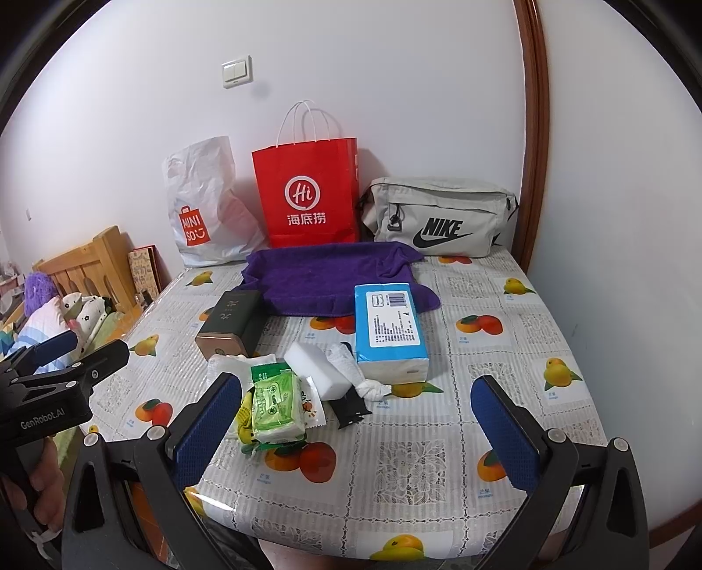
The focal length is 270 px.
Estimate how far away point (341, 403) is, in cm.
32.1
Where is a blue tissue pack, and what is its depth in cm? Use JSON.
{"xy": [391, 349], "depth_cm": 32.4}
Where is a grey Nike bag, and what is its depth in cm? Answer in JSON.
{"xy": [439, 216], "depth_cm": 56.8}
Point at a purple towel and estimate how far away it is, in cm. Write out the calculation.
Position in the image: (310, 279)
Edges: (239, 285), (413, 276)
Size in pixels = √((413 - 239)² + (285 - 276)²) = 174 px
True size ≈ 34.0 cm
Distance from the camera = focal length × true size / size in pixels = 270 × 34.0 / 174 = 52.8 cm
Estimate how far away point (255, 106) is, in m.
0.552
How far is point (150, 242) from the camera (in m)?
0.797
